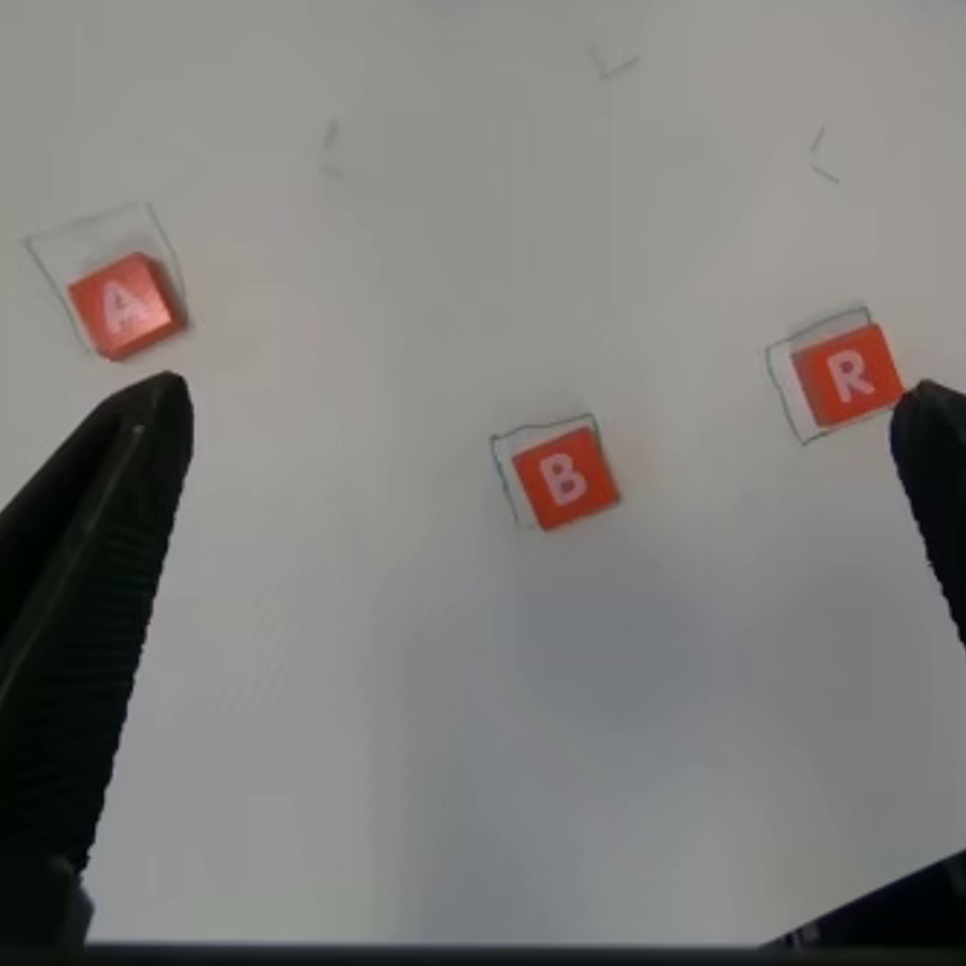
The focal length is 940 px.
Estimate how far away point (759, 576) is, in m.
0.353
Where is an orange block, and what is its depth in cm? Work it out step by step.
Pixel: (568, 478)
Endpoints: (526, 496), (606, 462)
Size in the image = √((606 − 526)² + (496 − 462)²) = 87 px
Real size ≈ 3.1 cm
Depth = focal length × real size / size in the image = 940 × 3.1 / 87 = 33.5 cm
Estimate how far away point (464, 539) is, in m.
0.352
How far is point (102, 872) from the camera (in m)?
0.350
